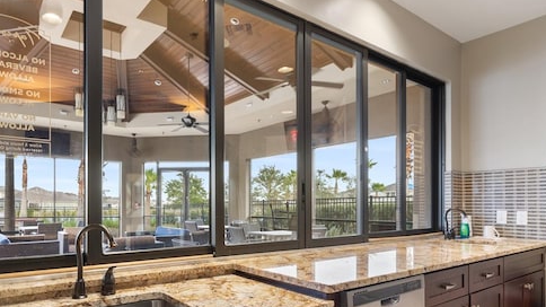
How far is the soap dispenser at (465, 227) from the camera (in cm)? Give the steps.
Edges: (464, 212), (464, 238)
Physical span ≈ 24.7 cm
Apparent span = 238 - 212 = 26 px
Focal length ≈ 360 px
Distance from the camera = focal length × physical span / apparent span = 360 × 24.7 / 26 = 342.0 cm
